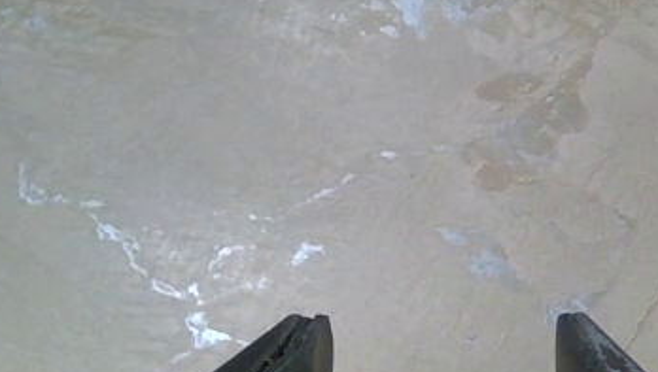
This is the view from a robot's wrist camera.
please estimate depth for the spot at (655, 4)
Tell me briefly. Close to 340 mm.
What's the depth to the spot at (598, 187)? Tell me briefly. 328 mm, roughly.
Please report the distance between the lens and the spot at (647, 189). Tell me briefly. Close to 327 mm.
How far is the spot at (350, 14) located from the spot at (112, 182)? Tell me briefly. Straight line: 116 mm.
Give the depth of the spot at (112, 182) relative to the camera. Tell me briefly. I'd say 338 mm.
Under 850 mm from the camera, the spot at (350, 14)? Yes
